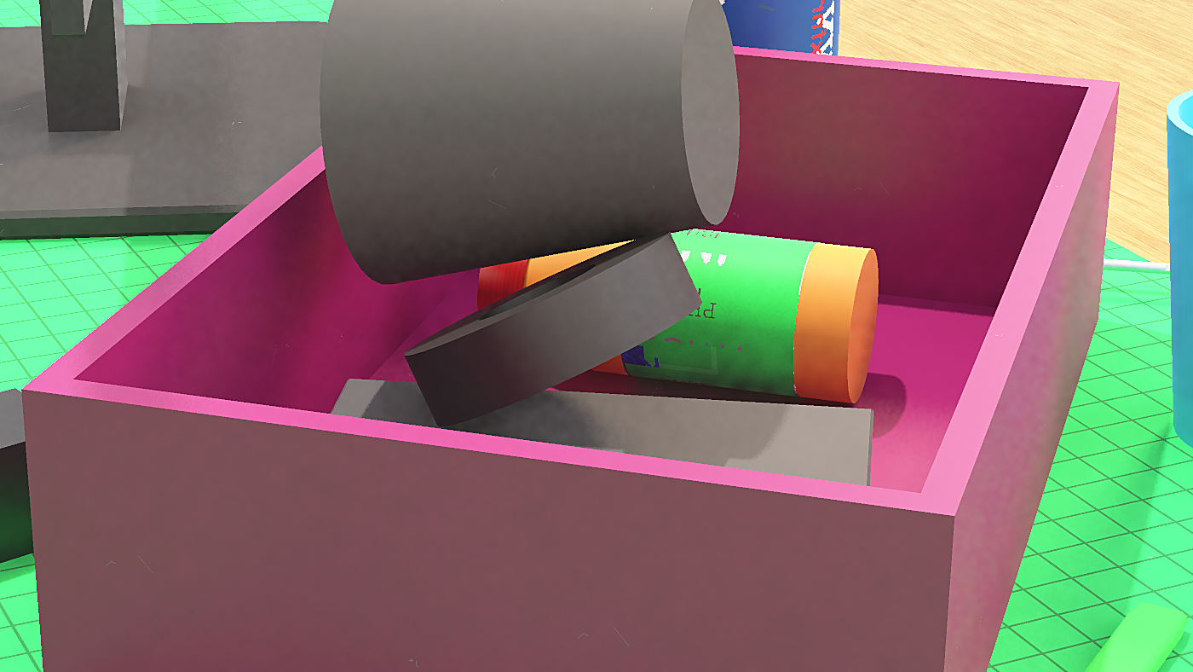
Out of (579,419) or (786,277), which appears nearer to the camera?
(579,419)

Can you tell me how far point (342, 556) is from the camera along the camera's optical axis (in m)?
0.56

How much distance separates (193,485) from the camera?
56.6 cm

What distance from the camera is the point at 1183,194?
0.70m

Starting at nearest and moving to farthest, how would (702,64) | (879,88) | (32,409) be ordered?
(32,409)
(702,64)
(879,88)

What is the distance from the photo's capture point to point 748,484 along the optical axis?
53.0 centimetres

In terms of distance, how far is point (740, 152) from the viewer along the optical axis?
81.8cm

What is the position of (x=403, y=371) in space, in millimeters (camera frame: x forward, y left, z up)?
(763, 55, -10)

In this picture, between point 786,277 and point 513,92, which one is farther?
point 786,277

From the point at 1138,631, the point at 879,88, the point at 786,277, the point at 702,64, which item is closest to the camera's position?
the point at 1138,631

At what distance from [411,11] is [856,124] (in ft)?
0.63

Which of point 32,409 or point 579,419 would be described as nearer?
point 32,409

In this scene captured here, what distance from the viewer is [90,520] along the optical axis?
577 mm

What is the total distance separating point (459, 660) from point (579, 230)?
0.461ft

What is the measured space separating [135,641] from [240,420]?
0.207ft

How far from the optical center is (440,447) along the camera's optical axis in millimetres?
546

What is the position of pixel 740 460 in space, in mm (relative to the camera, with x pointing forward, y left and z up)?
(647, -35, -30)

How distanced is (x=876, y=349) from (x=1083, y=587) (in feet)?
0.48

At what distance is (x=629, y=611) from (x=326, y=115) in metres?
0.17

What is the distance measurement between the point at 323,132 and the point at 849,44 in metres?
3.77

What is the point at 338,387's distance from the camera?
734mm

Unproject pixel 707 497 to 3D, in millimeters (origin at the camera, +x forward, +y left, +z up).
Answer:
(532, -22, -32)

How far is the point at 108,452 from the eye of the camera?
0.57m
